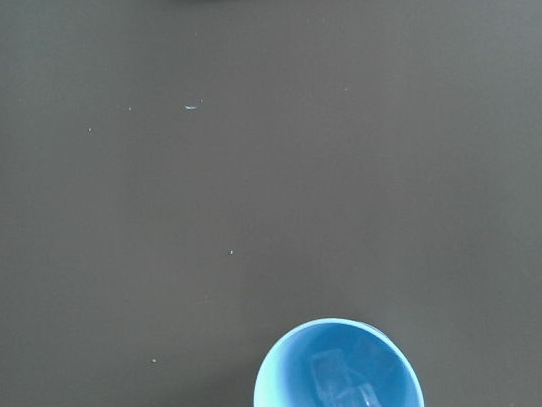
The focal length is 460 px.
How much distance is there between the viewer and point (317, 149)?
0.32m

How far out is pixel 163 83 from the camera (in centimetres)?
36.3

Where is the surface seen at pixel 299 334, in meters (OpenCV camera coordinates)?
(0.016, 0.074, 0.264)

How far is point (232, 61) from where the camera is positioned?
13.72 inches

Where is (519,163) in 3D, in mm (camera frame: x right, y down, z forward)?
(153, -25, 285)

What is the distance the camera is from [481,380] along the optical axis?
277 millimetres

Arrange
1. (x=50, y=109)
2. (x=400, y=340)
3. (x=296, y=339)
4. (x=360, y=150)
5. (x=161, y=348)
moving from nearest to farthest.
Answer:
(x=296, y=339)
(x=400, y=340)
(x=360, y=150)
(x=161, y=348)
(x=50, y=109)

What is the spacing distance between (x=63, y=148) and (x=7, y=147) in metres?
0.06

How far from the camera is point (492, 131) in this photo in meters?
0.29

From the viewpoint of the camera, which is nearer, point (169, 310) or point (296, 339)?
point (296, 339)

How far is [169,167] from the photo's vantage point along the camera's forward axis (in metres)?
0.35

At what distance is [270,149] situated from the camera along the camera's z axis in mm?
332

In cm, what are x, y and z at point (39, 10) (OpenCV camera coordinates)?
(-20.7, -17.3, 40.8)

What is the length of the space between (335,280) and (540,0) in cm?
22.3

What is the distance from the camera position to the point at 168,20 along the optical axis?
369 millimetres

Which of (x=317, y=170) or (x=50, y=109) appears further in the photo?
(x=50, y=109)

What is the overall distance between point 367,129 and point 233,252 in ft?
0.42

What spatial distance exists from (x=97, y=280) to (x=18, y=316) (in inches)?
3.09

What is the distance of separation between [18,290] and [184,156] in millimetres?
178

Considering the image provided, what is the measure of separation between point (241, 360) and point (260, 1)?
26.3 centimetres

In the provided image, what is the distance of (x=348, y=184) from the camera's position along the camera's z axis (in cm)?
31.3

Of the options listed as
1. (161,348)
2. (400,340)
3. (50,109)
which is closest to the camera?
(400,340)
